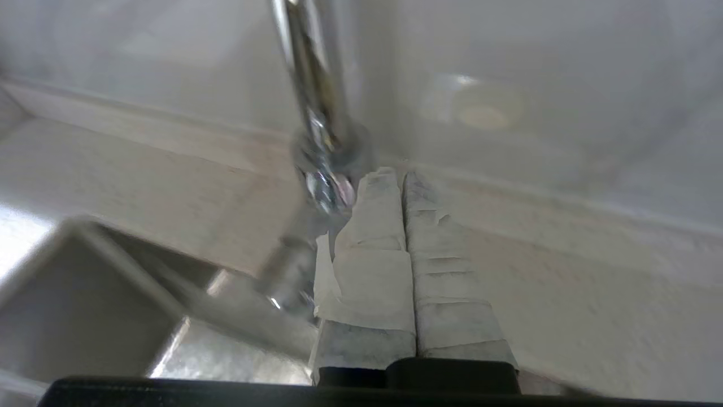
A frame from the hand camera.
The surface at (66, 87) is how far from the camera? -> 14.9 in
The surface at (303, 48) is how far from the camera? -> 5.8 in
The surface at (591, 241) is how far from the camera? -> 10.0 in
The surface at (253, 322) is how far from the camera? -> 16.0 in
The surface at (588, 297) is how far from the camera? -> 9.7 in
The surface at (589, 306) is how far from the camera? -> 9.6 in
